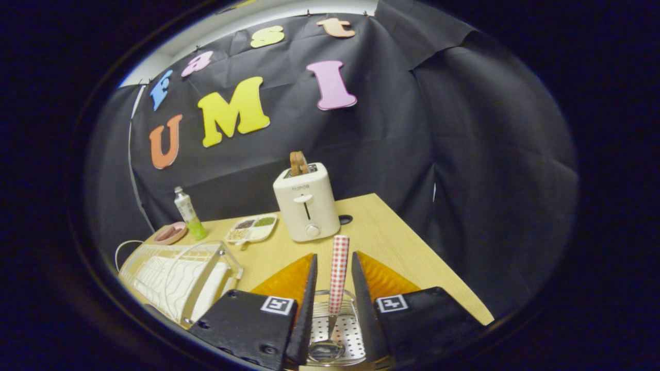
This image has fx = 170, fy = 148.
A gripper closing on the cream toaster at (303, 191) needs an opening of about 113 millimeters.
